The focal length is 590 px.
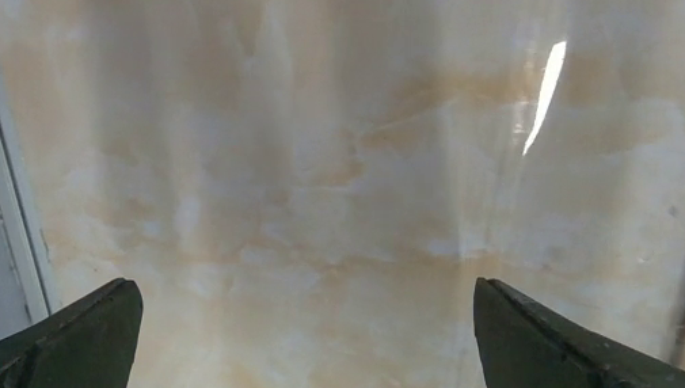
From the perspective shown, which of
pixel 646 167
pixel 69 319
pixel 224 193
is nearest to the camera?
pixel 69 319

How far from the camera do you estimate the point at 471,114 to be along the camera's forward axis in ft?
0.500

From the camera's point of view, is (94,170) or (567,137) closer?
(567,137)

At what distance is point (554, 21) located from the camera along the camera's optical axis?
142 mm

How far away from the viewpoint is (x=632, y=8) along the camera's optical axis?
0.138 m

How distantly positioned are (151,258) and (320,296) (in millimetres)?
57

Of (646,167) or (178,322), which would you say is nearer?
(646,167)

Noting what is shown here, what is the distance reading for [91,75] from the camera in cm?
16.9

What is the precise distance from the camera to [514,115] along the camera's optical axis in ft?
0.494

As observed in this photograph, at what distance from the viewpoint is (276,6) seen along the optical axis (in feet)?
0.501

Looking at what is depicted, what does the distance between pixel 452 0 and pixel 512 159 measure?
43 mm

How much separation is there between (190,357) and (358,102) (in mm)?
105

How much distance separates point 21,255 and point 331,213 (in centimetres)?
15.9

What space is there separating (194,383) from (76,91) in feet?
0.342

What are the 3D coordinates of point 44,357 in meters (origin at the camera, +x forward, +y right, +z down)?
(0.090, -0.048, 0.026)

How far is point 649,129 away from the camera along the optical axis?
146 millimetres

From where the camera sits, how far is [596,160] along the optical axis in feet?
0.493

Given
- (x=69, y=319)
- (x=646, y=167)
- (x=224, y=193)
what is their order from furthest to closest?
(x=224, y=193) → (x=646, y=167) → (x=69, y=319)

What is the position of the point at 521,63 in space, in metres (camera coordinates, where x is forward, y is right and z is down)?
(0.146, 0.043, -0.032)

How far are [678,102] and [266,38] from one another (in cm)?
10.2

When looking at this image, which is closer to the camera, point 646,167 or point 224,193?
point 646,167

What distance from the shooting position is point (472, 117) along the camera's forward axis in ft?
0.500

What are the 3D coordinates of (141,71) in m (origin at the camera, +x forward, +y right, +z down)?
(0.165, -0.058, -0.035)
